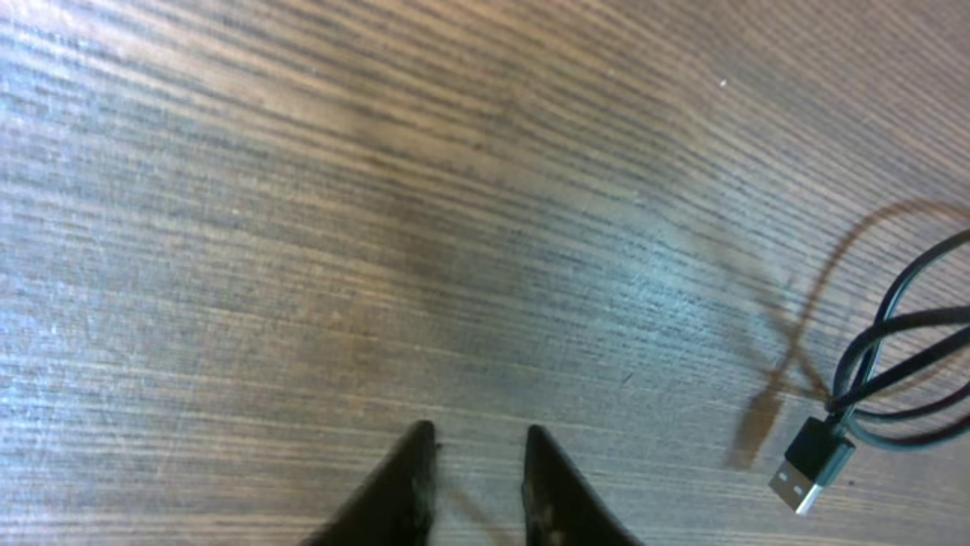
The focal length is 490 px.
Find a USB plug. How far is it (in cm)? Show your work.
Position in the image: (820, 449)
Edge pixels: (784, 501), (833, 431)
Size in the image = sqrt((833 - 784)^2 + (501 - 431)^2) = 85 px
Real size ≈ 2.9 cm
Depth = focal length * real size / size in the image = 490 * 2.9 / 85 = 16.7 cm
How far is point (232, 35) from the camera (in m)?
0.08
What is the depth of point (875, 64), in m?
0.13
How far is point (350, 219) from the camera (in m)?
0.10
